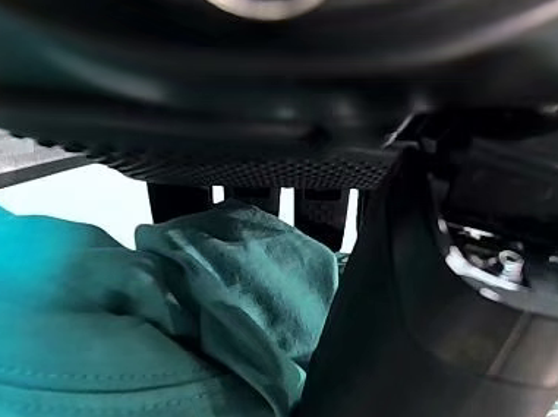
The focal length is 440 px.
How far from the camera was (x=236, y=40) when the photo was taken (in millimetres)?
54

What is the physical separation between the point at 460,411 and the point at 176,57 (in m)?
0.060

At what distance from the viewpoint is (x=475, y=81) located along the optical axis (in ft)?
0.180

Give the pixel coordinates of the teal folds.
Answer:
(35, 362)

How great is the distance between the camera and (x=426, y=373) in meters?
0.059

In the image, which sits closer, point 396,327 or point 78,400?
point 396,327

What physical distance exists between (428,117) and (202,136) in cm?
3.1

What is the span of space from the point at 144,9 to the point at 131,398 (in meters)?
0.072

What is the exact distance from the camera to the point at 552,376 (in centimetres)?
5.6

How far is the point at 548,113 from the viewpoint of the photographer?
58mm

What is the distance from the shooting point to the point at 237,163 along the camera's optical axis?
8.8cm

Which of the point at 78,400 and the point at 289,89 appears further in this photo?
the point at 78,400

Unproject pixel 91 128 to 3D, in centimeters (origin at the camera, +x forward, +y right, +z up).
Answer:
(6.6, -2.6, 1.1)

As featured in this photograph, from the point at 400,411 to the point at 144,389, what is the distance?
54 millimetres

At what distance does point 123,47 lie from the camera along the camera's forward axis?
0.056m

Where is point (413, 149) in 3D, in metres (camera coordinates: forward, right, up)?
(0.070, 0.021, 0.009)

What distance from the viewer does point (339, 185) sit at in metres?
0.097
